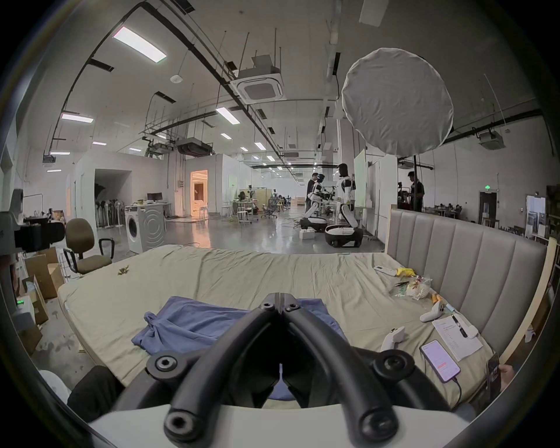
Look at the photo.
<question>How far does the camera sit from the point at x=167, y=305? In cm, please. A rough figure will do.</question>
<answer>~52cm.</answer>
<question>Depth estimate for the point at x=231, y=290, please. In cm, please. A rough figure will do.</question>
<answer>~70cm.</answer>
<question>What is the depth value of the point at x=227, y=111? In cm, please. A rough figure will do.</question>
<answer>~387cm.</answer>
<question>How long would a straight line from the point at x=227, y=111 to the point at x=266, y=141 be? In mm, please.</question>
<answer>~3934mm.</answer>
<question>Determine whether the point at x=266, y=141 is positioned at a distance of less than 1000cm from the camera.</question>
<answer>Yes.</answer>
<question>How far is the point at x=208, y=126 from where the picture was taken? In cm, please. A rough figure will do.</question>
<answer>~706cm.</answer>
